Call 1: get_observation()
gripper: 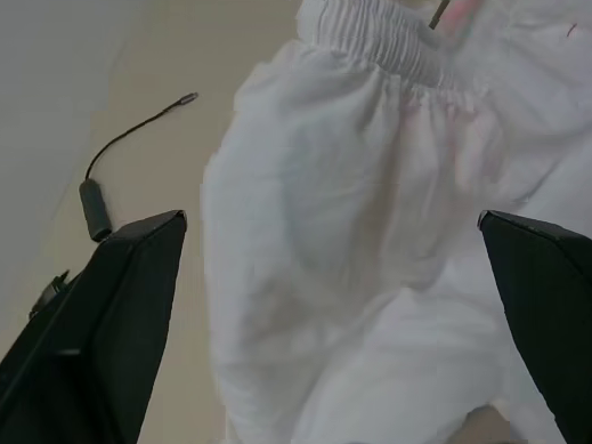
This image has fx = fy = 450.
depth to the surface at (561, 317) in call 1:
3.0 in
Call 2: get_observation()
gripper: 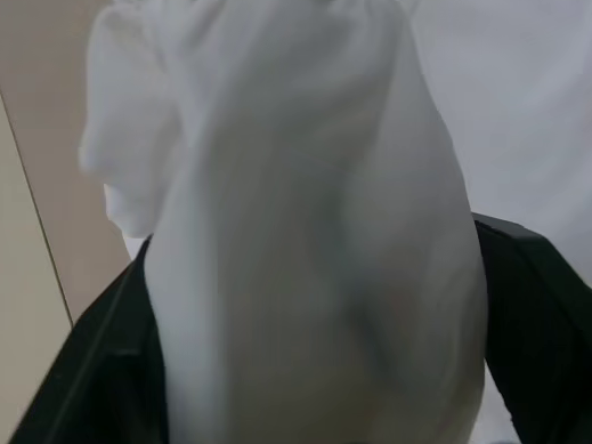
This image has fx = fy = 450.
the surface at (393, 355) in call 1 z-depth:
10.5 in
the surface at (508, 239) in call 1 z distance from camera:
3.8 in
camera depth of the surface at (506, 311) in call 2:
2.8 in
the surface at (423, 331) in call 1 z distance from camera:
10.4 in
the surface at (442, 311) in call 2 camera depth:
2.7 in
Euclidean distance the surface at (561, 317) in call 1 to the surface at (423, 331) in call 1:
7.7 in
